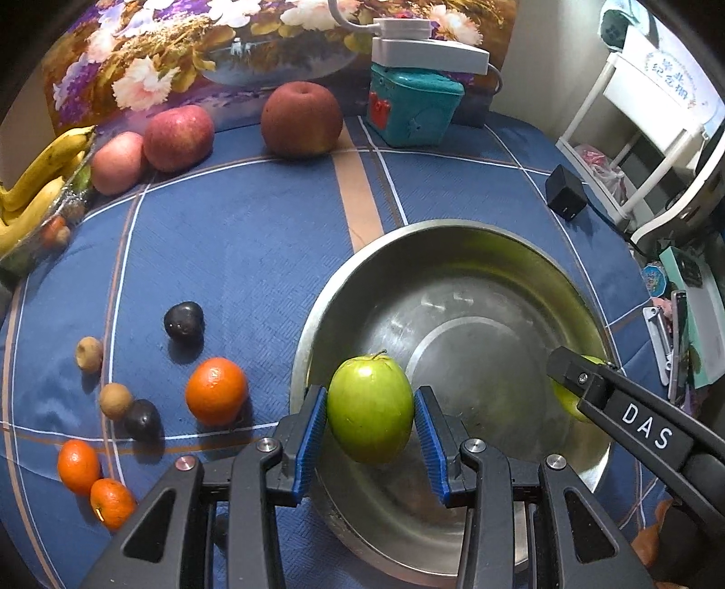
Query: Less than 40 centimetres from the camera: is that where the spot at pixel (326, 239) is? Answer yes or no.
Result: yes
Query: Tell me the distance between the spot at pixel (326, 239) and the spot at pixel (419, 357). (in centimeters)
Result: 10.5 centimetres
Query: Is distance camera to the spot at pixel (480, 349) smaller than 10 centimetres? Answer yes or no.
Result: no
